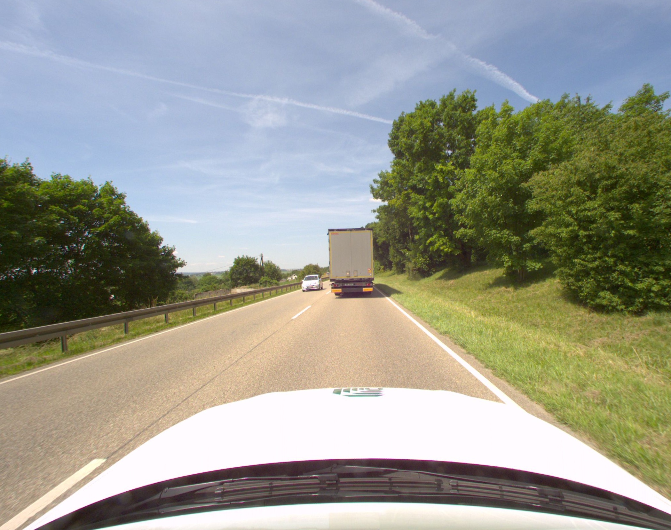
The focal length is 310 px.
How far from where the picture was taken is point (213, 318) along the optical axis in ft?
42.0

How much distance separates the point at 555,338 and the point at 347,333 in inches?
187

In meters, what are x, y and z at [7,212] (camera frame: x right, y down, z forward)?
(-15.20, -2.39, 15.49)

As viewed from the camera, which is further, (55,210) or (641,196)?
(55,210)

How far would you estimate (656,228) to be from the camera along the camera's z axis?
23.1 feet

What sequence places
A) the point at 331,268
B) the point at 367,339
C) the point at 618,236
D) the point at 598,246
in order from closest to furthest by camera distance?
1. the point at 367,339
2. the point at 618,236
3. the point at 598,246
4. the point at 331,268

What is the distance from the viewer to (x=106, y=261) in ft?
66.7

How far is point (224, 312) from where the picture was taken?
15.1 m

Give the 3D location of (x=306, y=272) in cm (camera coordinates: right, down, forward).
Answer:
(-627, 167, 7003)

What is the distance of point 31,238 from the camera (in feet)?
46.9

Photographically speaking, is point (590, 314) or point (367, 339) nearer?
point (367, 339)

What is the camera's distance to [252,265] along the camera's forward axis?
73399 mm

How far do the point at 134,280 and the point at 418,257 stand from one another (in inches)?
1110

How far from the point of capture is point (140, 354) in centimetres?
691

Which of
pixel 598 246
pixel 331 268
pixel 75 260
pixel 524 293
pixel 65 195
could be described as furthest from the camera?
pixel 75 260

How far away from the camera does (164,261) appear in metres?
26.3

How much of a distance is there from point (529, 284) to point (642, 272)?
7.63 m

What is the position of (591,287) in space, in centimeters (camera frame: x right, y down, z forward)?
(750, 65, 859)

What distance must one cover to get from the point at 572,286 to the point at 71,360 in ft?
44.6

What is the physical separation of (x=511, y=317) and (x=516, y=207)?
710 cm

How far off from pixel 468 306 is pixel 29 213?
21157mm

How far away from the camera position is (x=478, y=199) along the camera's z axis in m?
15.5

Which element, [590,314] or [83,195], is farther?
[83,195]
